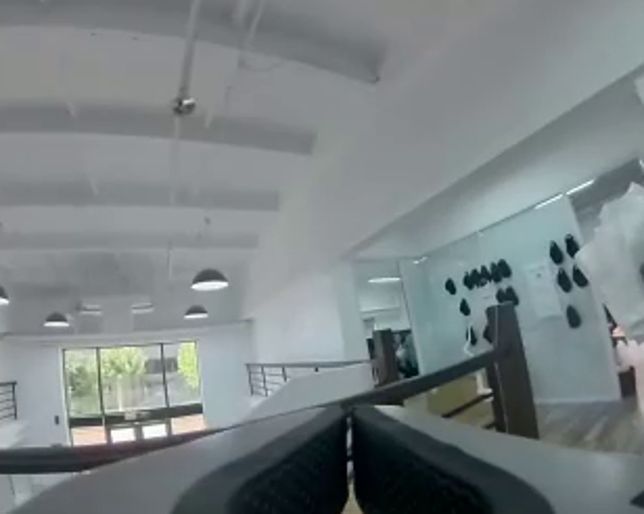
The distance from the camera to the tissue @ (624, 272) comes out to 0.20 m.
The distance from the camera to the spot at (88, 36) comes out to 1.94 m.
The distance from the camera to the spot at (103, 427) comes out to 6.40 m.
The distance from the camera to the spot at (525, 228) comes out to 3.37 m.
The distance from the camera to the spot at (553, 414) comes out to 2.74 m.
